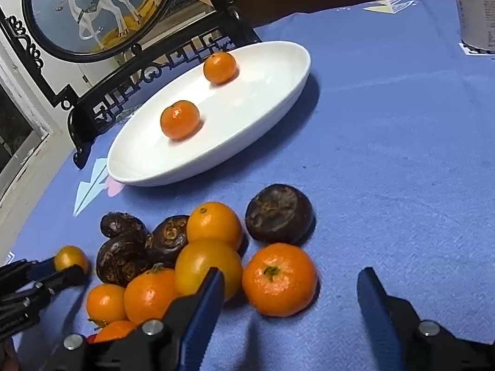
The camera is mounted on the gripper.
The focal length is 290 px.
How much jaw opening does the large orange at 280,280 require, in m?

Best guess: 0.037 m.

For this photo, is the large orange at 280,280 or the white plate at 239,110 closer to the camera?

The large orange is nearer the lens.

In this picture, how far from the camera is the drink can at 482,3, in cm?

Its depth is about 19.2 cm.

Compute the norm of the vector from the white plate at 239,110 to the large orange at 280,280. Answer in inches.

Close to 8.4 in.

